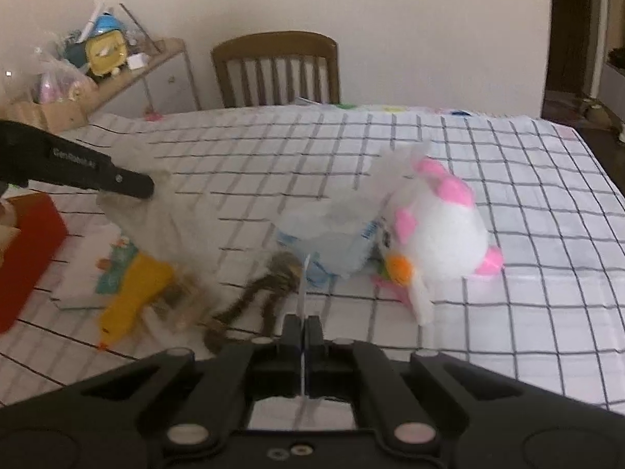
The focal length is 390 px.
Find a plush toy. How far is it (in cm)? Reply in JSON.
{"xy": [433, 234], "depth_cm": 26.5}
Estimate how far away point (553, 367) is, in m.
0.235
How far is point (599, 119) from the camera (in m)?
2.018
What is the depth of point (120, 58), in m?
1.075
